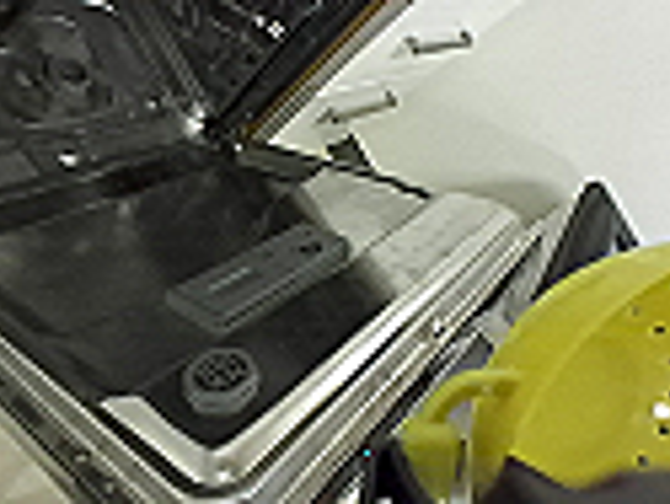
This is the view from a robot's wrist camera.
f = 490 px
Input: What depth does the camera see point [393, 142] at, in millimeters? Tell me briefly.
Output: 1335 mm, roughly.
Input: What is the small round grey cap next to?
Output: A long grey rectangular panel
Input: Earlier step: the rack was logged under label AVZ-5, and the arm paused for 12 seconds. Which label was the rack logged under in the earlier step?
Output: The rack was logged under label AVZ-5.
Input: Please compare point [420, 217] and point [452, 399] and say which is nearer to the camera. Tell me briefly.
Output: point [452, 399]
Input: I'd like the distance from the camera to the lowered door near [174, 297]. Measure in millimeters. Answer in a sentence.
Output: The camera is 453 mm from the lowered door near [174, 297].
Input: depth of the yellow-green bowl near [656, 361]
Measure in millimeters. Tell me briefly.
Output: Depth: 156 mm.
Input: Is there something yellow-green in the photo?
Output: Yes, there is a yellow-green object at the right side.
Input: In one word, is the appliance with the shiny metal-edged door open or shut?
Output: Open
